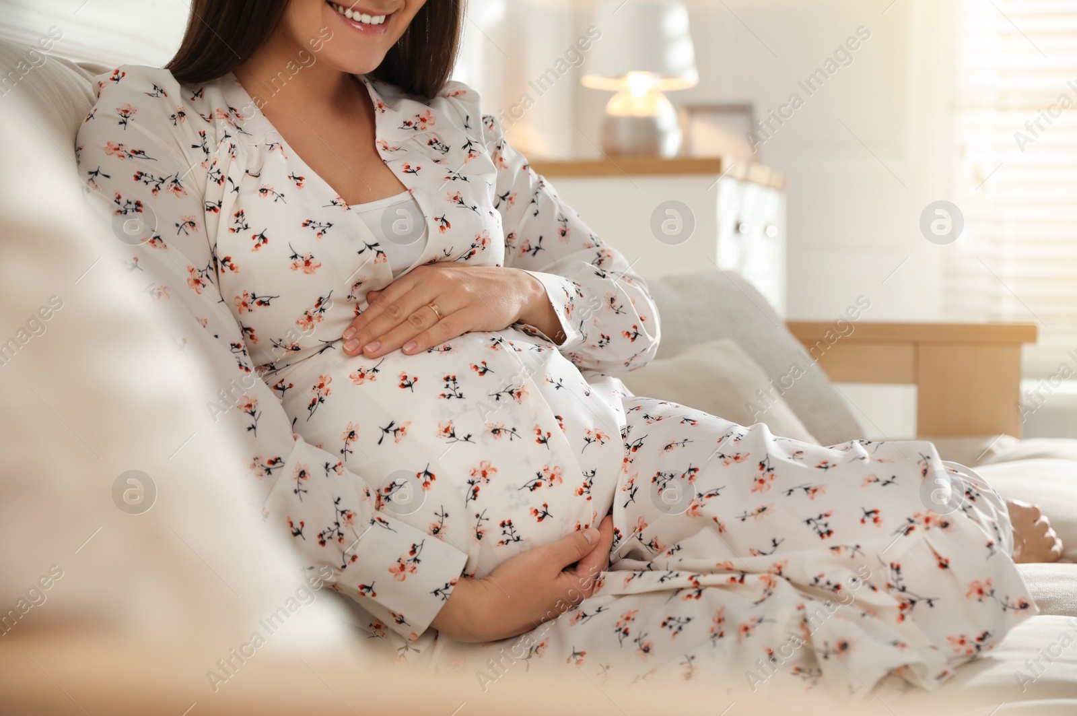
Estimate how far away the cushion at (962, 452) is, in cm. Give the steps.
Edges: (918, 439), (1011, 436)
Actual size ≈ 16.3 cm
Size in the image = √((1011 - 918)² + (439 - 436)²) = 93 px
Focal length ≈ 900 px
Depth = focal length × actual size / size in the image = 900 × 16.3 / 93 = 157.7 cm
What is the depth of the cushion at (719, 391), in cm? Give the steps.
Edges: (621, 380), (810, 434)
Actual size ≈ 30.9 cm
Size in the image = √((810 - 621)² + (434 - 380)²) = 197 px
Depth = focal length × actual size / size in the image = 900 × 30.9 / 197 = 141.2 cm
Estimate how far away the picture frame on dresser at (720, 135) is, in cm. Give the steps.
Edges: (683, 132), (757, 132)
Actual size ≈ 25.9 cm
Size in the image = 757 - 683 = 74 px
Depth = focal length × actual size / size in the image = 900 × 25.9 / 74 = 315.0 cm
